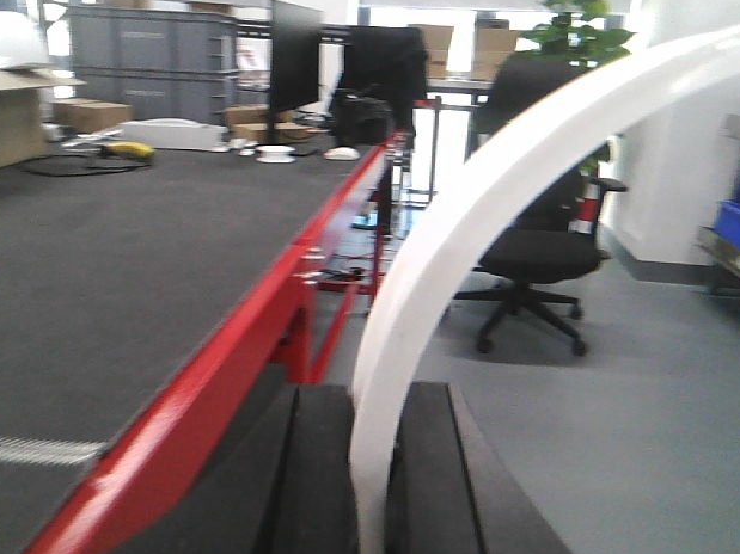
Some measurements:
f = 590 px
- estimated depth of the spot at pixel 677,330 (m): 2.67
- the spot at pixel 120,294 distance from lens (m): 0.80
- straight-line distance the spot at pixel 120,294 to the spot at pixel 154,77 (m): 1.80
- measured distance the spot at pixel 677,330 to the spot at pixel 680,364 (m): 0.32
